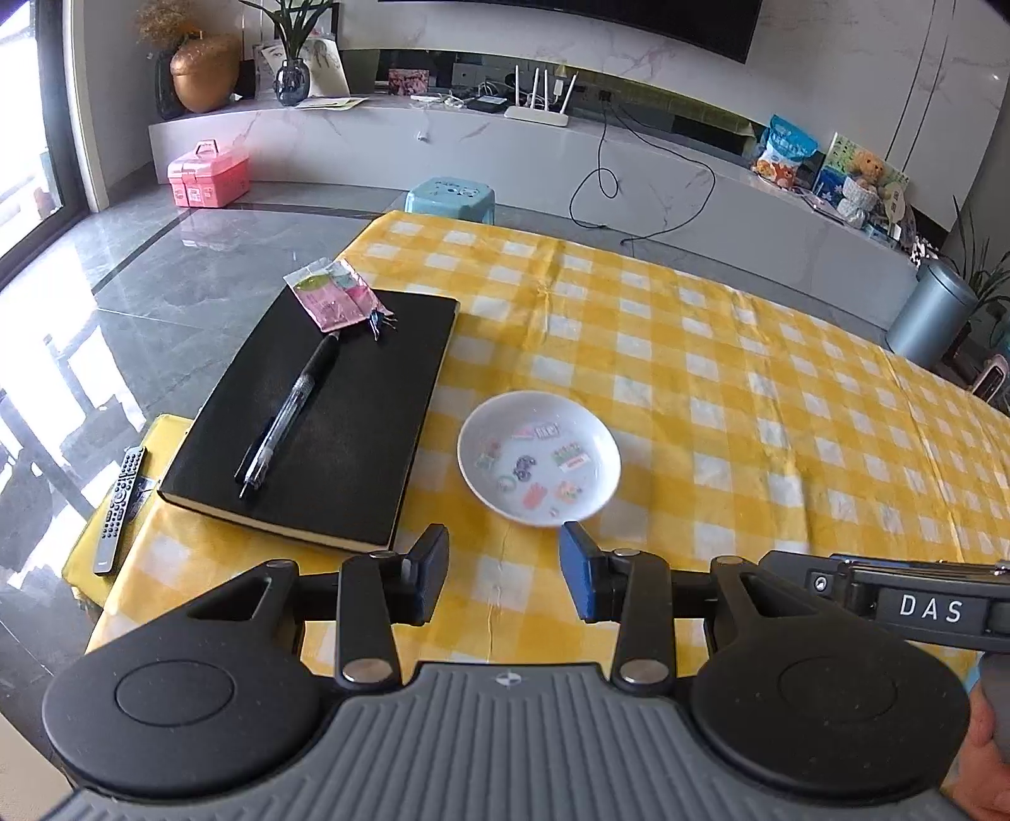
Operator: Of the two ends of the x-interval covering the pink packet at pixel 329,294 and the remote, which, right or left, is set by the remote?
Robot: Left
Operator: Suppose a half-photo thumbnail must include the pink packet at pixel 329,294. Which half, left or right, should it show?
Robot: Left
Operator: Starting above the remote, does the gripper need to move right in the image to reach the black notebook?
Robot: Yes
Operator: Tearing strips off a print of this image starting at its top, which of the pink packet at pixel 329,294 or the remote is torn away first?
Robot: The pink packet
Operator: Does the right side of the frame lie nearer to the black notebook than the left side does?
Robot: No
